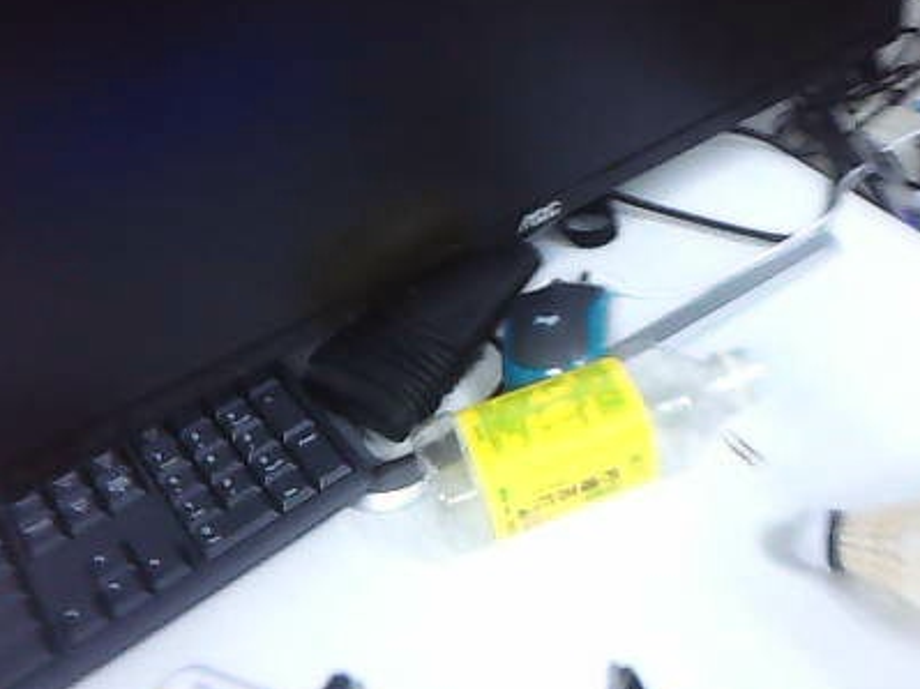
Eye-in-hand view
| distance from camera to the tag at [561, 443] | 18.7 in. |
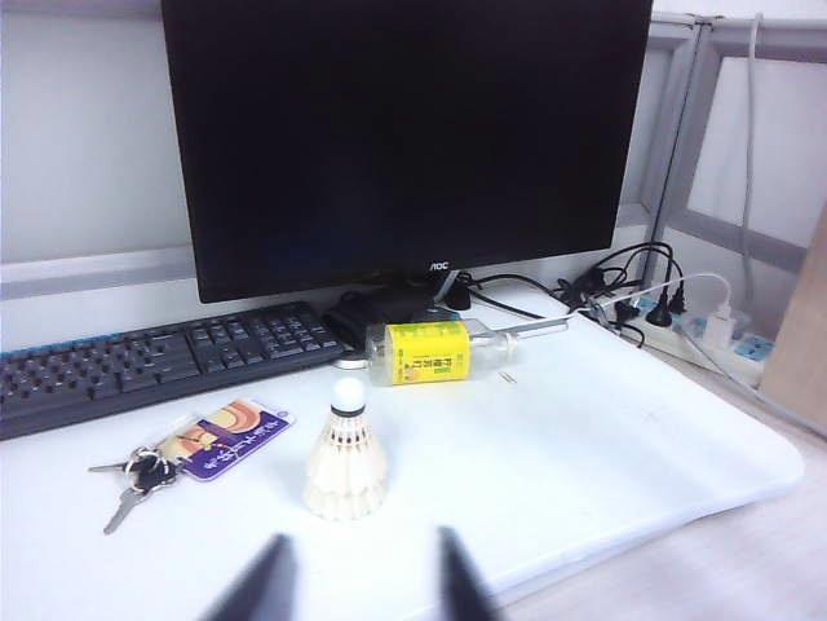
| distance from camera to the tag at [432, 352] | 24.1 in. |
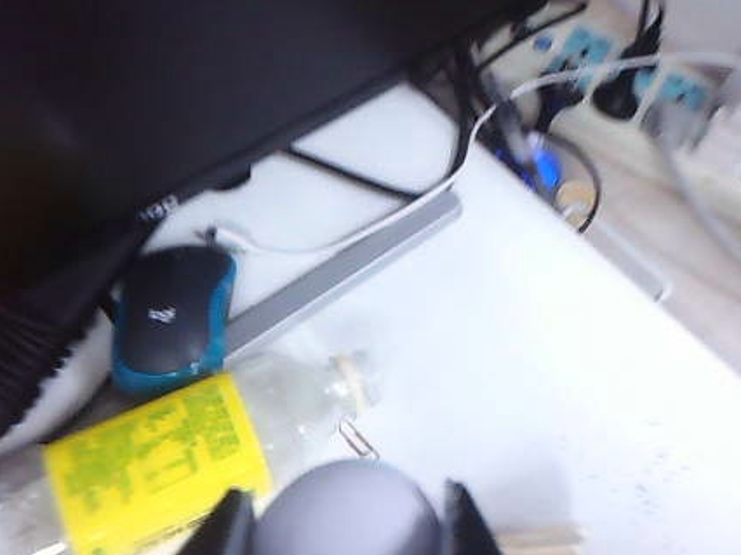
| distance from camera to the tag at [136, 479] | 13.1 in. |
